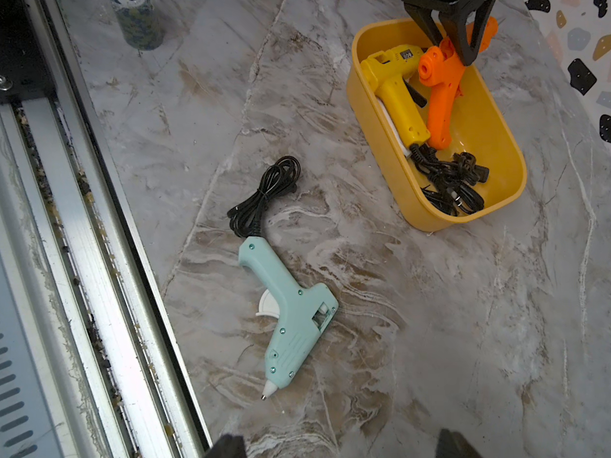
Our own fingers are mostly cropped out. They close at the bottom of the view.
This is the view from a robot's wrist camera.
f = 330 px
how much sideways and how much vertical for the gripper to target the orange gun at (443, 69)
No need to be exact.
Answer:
To point right at the orange gun at (443, 69), I need to shift 10 cm right and 10 cm up.
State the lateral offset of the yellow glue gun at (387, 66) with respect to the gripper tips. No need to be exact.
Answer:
The left/right gap between the gripper fingers and the yellow glue gun at (387, 66) measures 5 cm right.
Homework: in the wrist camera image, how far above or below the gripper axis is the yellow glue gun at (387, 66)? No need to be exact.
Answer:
To bring the jaws onto the yellow glue gun at (387, 66) vertically in the wrist view, the gripper should travel 11 cm up.
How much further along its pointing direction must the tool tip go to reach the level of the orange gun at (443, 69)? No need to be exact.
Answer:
The fingertips would draw level with the orange gun at (443, 69) after a forward move of 33 cm.
